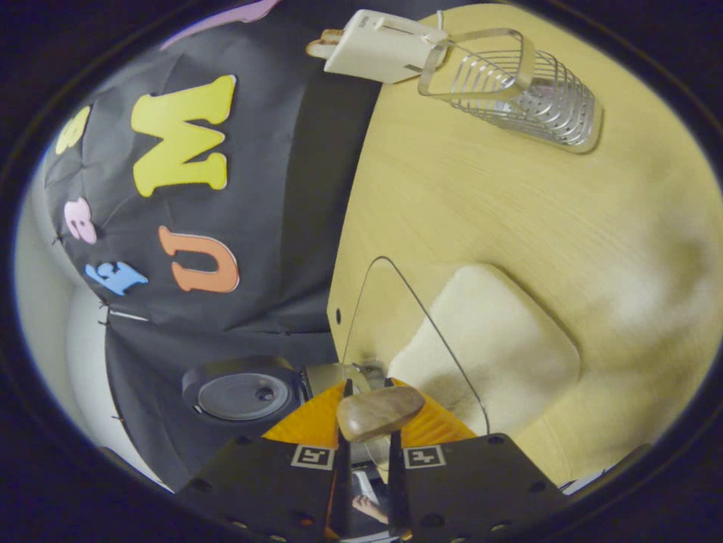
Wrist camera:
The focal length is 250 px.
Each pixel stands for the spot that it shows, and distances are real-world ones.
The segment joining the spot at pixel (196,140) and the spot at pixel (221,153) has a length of 82 millimetres.
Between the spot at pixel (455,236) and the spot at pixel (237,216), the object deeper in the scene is the spot at pixel (237,216).
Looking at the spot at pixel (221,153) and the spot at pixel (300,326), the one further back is the spot at pixel (300,326).
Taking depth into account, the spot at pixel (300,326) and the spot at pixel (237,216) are 698 millimetres apart.
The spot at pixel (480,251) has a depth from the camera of 264 millimetres.
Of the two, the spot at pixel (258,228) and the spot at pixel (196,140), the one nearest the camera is the spot at pixel (196,140).
